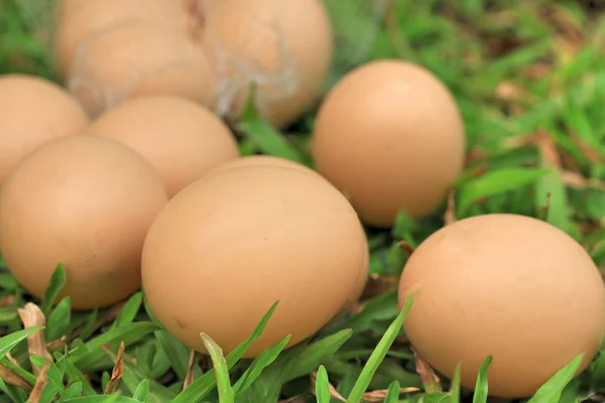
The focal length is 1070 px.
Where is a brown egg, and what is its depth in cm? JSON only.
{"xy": [251, 256], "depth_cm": 24.7}
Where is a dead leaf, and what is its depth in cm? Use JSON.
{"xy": [38, 337], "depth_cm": 26.8}
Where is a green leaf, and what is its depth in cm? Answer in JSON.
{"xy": [495, 185], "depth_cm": 32.2}
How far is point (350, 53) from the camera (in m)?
0.40
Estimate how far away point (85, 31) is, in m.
0.35
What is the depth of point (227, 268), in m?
0.25
